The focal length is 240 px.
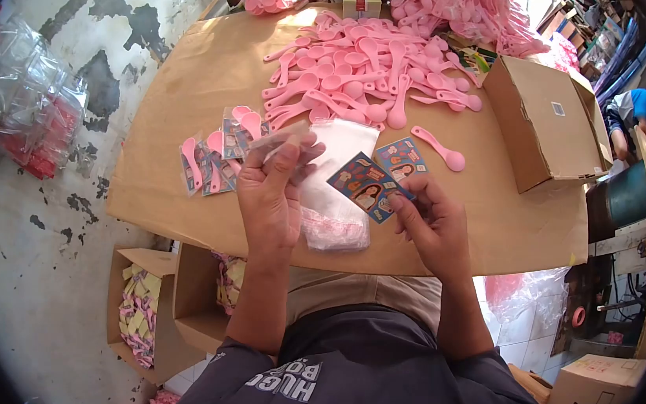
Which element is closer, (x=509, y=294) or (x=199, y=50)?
(x=509, y=294)

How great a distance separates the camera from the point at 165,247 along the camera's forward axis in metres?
1.33

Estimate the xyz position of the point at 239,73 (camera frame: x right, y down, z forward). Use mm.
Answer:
(-189, -286, 466)

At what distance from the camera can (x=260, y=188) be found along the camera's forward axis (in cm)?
25.5

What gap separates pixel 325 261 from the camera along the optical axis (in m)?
0.35

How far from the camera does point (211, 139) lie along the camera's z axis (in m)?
0.40

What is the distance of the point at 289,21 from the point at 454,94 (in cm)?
45.4

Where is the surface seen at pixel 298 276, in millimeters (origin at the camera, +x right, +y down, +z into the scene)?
(-57, 179, 557)

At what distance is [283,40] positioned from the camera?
1.600 ft

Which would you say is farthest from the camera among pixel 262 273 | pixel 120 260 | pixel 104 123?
pixel 120 260

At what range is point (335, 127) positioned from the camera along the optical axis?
0.37 meters

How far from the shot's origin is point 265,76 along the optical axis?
0.45 metres

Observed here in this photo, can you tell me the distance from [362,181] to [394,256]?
15.2 centimetres

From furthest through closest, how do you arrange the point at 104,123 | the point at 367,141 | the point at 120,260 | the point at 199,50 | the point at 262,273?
the point at 120,260, the point at 104,123, the point at 199,50, the point at 367,141, the point at 262,273

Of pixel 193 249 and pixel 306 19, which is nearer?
pixel 306 19

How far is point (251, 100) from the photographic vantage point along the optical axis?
16.99 inches

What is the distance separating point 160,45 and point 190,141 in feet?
3.54

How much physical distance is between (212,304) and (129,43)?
4.083ft

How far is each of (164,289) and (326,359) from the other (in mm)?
796

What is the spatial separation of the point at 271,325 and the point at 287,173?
0.753ft

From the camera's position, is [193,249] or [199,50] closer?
[199,50]

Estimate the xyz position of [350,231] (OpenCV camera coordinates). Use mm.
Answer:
(38, 40, 324)

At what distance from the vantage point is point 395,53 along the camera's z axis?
0.37 metres
